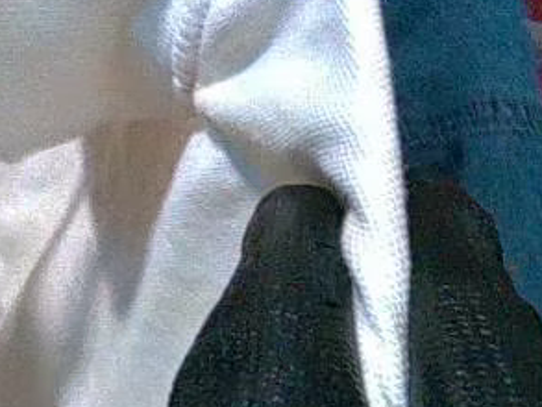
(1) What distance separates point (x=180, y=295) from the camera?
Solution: I'd say 0.124 metres.
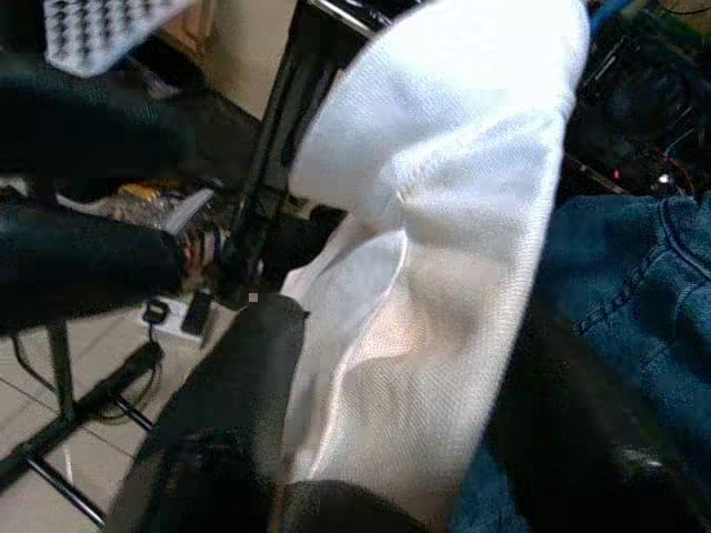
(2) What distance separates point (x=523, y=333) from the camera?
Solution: I'd say 0.072 metres.
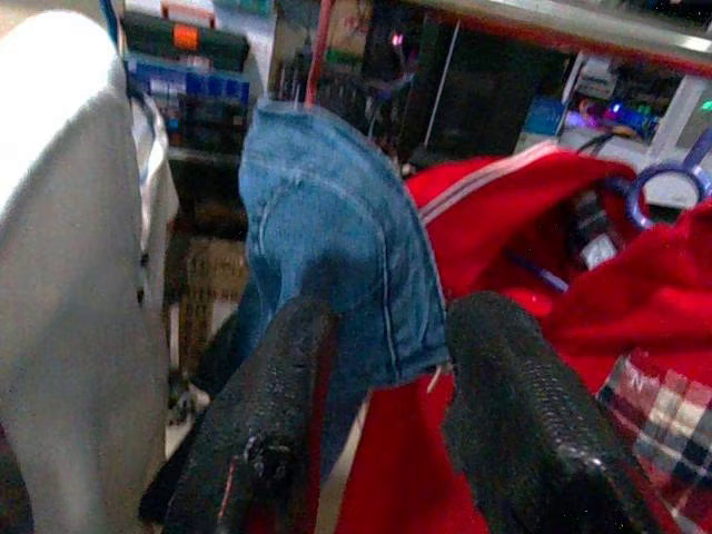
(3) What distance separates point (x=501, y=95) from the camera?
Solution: I'd say 0.755 metres.
